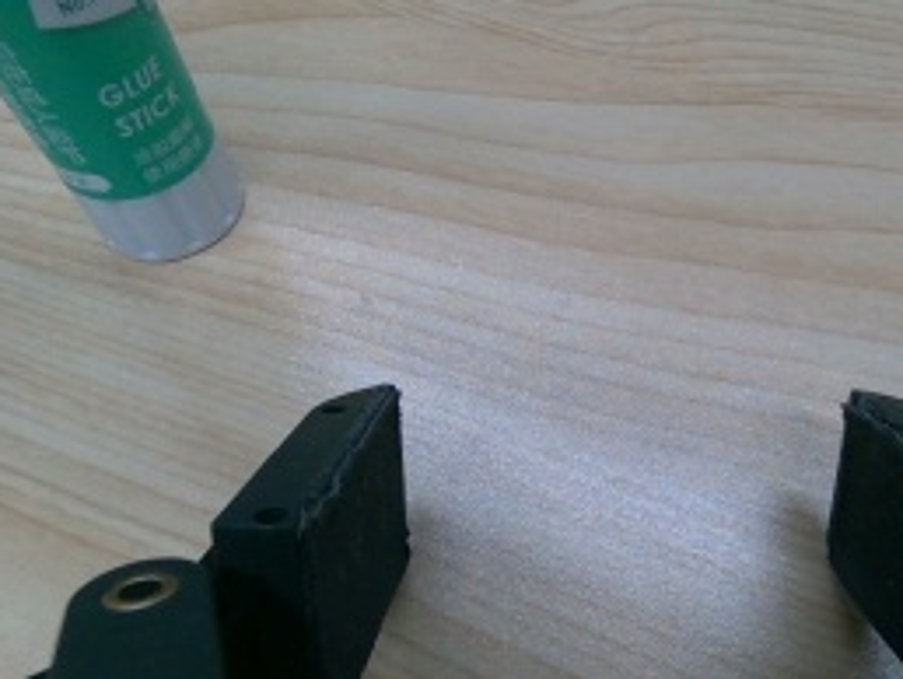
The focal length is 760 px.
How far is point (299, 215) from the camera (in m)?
0.136
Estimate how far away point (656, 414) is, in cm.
11.6
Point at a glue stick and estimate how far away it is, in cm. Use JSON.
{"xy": [78, 61], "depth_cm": 10.1}
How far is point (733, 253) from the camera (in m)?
0.132
